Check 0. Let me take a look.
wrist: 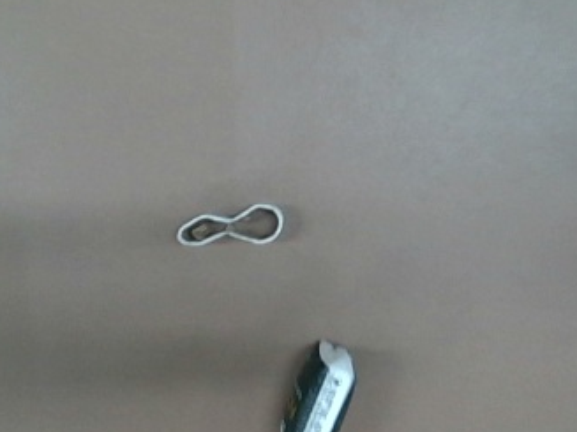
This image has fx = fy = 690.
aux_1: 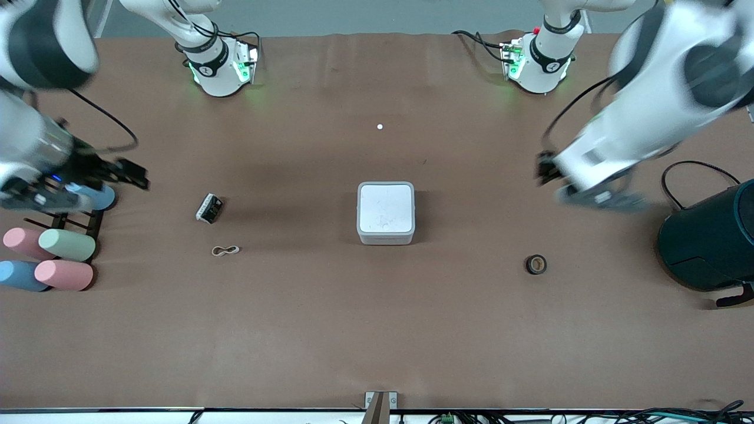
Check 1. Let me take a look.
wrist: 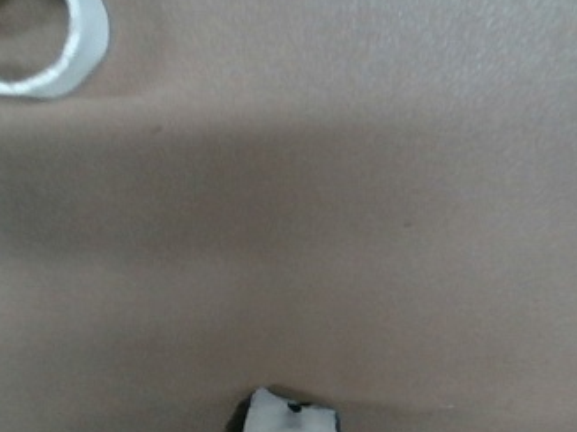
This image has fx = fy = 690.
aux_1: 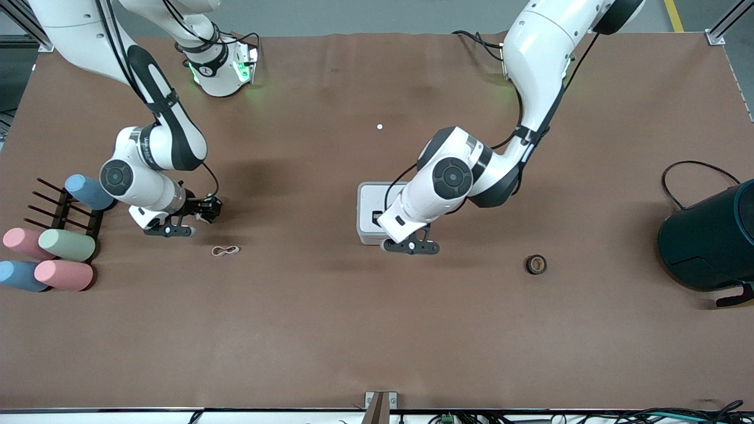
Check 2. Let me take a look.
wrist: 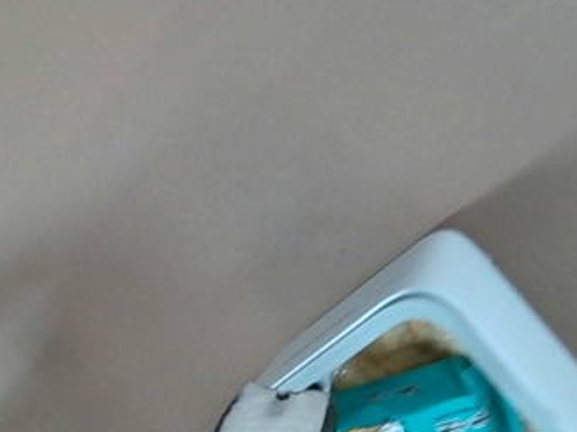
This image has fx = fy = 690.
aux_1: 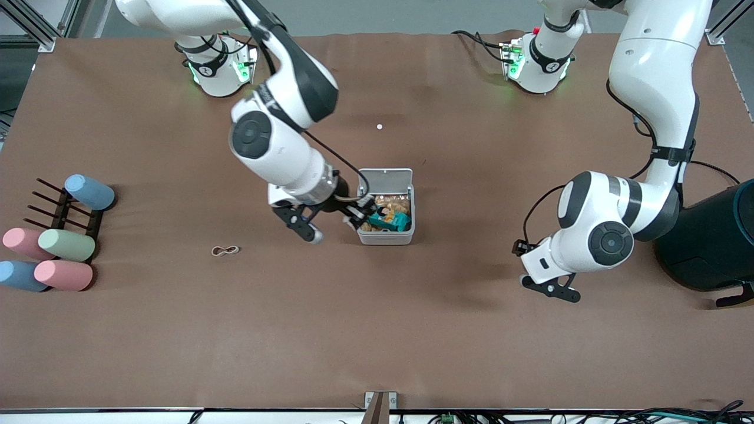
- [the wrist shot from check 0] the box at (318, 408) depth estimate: 41.9 cm.
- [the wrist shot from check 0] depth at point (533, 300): 46.6 cm.
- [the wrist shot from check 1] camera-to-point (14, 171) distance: 15.6 cm.
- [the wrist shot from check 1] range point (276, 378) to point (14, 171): 7.6 cm.
